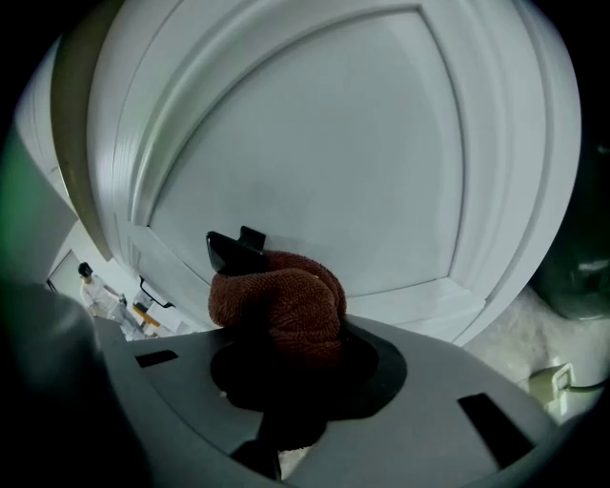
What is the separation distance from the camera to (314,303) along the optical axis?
67 mm

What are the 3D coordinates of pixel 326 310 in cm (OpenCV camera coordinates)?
(0.9, 3.3, 6.7)

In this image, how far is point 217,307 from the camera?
73mm

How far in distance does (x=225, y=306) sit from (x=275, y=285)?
0.032 metres

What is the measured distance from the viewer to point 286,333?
6.4 cm

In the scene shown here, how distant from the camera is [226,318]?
6.8 cm

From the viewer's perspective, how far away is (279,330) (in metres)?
0.066

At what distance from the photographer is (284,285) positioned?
0.070m

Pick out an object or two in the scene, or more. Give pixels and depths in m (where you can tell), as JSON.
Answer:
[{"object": "bunched-up rusty-brown cloth", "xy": [284, 302], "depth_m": 0.068}, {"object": "white sink cabinet door", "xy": [315, 152]}]

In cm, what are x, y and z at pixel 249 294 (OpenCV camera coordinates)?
(-3.0, 2.7, 6.8)

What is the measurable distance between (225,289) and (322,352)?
0.207ft

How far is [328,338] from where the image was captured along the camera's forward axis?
0.211 ft

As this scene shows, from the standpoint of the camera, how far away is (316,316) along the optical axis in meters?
0.065
